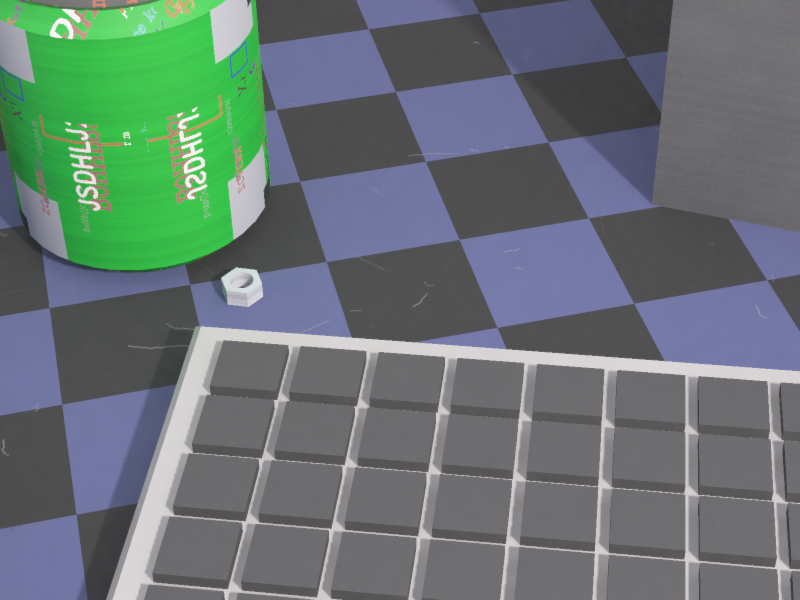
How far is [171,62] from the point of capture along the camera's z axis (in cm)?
40.8

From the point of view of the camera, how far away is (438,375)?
1.302 feet

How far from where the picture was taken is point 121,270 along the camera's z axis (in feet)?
1.465

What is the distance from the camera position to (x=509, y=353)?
0.407 m

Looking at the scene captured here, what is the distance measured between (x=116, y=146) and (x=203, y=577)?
0.121 metres

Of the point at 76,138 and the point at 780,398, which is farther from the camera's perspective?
the point at 76,138

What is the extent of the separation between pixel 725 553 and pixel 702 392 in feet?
0.160

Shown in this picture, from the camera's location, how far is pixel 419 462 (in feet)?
1.233

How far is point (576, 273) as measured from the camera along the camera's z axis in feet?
1.478

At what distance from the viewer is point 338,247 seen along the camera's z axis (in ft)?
1.510

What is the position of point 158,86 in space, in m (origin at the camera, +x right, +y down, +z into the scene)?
(-0.059, -0.052, 0.410)

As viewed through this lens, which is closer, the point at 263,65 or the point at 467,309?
the point at 467,309

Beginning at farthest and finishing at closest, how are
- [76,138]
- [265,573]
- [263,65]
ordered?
[263,65]
[76,138]
[265,573]

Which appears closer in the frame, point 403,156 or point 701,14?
point 701,14

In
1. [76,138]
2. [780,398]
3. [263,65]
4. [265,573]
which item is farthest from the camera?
[263,65]

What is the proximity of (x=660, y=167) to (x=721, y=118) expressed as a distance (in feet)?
0.080

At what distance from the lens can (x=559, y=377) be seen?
0.396m

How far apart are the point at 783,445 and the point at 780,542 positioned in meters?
0.028

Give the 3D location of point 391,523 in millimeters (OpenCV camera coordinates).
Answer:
(-2, 48, 362)

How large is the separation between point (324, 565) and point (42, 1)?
15.0 cm

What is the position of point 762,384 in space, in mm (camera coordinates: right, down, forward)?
(85, 20, 393)

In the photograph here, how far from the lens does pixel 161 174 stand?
1.400 feet
